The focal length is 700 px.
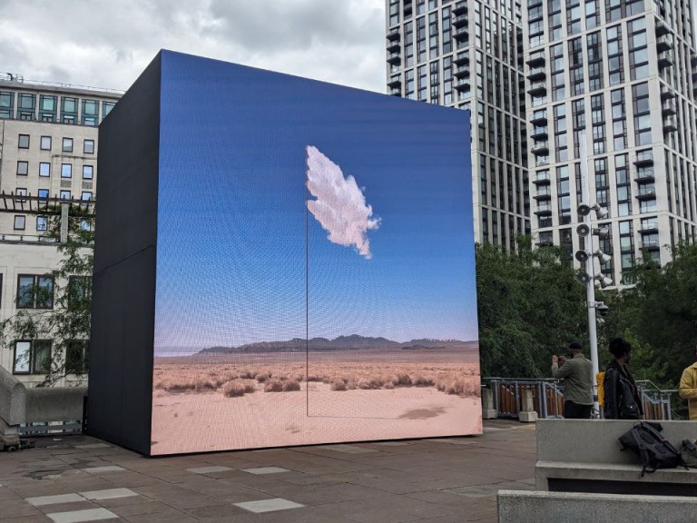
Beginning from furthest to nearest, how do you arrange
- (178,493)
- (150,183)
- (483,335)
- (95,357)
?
1. (483,335)
2. (95,357)
3. (150,183)
4. (178,493)

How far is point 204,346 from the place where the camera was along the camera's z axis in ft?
41.4

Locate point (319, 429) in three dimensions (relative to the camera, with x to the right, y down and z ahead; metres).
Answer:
(-0.56, 3.29, 13.75)

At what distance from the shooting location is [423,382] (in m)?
15.1

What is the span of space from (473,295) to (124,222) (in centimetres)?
786

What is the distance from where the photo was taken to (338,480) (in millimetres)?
9682

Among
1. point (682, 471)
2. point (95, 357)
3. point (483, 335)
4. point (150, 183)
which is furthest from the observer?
point (483, 335)

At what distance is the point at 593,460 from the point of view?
748cm

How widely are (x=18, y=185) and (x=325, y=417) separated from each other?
74.5 m

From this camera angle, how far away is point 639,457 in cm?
722

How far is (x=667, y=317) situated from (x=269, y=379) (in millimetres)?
32112

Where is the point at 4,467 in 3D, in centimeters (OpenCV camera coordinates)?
(-544, 324, 1088)

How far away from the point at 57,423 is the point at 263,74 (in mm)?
9734

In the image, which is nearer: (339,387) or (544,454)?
(544,454)

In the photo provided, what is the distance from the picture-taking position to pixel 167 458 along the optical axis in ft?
39.2

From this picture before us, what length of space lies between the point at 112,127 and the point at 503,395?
13113mm

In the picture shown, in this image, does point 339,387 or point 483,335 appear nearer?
point 339,387

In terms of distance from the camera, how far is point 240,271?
43.2 ft

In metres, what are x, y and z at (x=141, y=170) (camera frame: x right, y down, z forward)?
(-4.07, -1.79, 13.63)

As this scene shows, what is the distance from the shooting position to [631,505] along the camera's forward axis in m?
5.24

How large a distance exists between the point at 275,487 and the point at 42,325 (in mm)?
20904

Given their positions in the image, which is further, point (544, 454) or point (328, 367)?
point (328, 367)

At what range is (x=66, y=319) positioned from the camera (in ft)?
81.1
